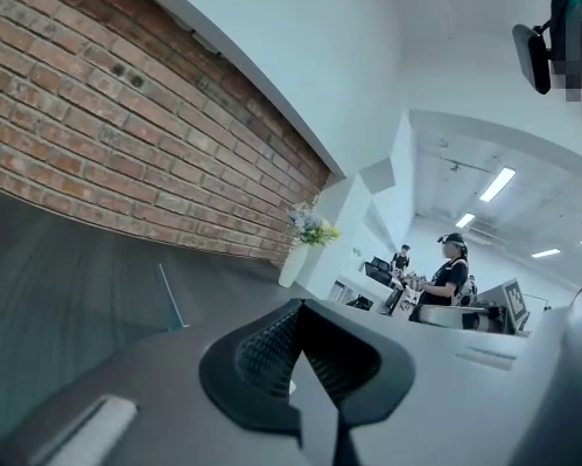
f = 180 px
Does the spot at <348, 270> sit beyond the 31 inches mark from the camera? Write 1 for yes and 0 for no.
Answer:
1
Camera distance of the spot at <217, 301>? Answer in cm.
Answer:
44.2 centimeters.
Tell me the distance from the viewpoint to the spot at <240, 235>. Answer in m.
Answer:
0.809 meters or so.
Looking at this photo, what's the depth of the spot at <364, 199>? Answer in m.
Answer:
I'd estimate 1.219 meters.
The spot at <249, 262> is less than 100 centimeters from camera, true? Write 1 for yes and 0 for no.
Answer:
1
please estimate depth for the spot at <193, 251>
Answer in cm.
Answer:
Around 63.4 centimeters.
